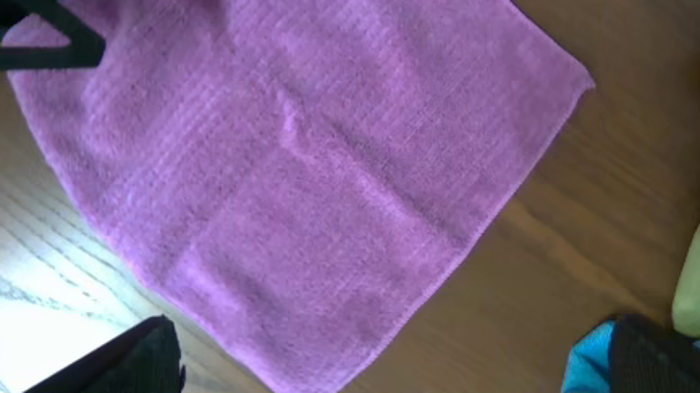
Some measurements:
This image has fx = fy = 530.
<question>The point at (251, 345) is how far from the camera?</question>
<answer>Around 346 mm.</answer>
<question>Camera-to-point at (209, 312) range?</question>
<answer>The point at (209, 312) sits about 344 mm away.</answer>
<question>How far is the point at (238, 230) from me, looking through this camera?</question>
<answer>Approximately 342 mm.</answer>
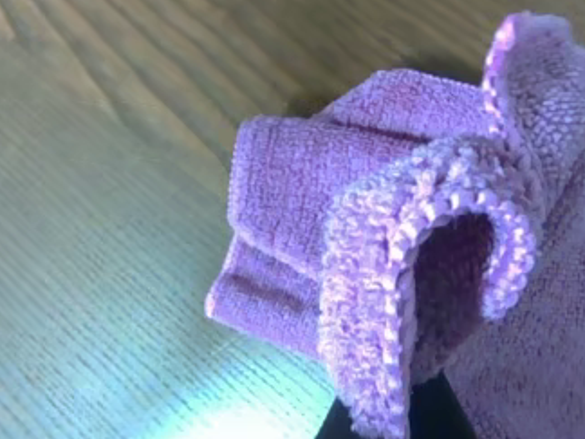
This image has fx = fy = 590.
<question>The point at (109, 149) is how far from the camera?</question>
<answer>Around 285 mm.</answer>
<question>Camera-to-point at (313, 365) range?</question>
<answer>The point at (313, 365) sits about 247 mm away.</answer>
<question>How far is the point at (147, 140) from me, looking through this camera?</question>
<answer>Approximately 279 mm.</answer>
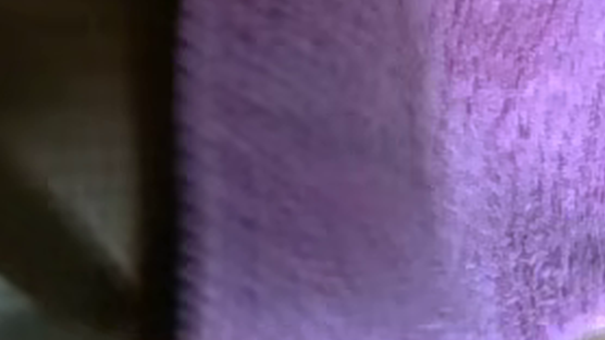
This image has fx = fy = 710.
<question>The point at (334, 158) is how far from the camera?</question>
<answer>Around 106 mm.</answer>
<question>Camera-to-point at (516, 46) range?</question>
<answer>The point at (516, 46) sits about 117 mm away.</answer>
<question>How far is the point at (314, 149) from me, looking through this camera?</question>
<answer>Approximately 104 mm.</answer>
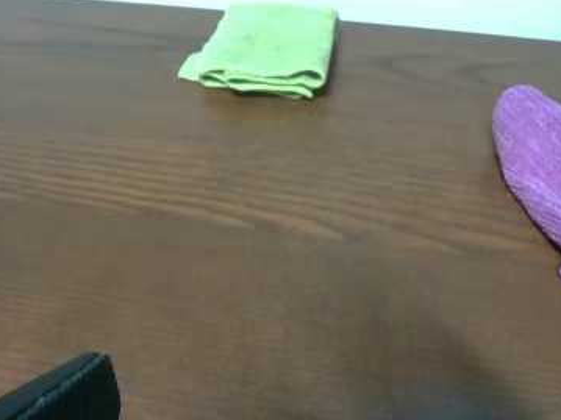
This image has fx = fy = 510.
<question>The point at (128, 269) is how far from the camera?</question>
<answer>Around 316 mm.</answer>
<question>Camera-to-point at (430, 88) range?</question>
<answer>The point at (430, 88) sits about 464 mm away.</answer>
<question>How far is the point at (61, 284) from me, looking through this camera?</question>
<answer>Approximately 310 mm.</answer>
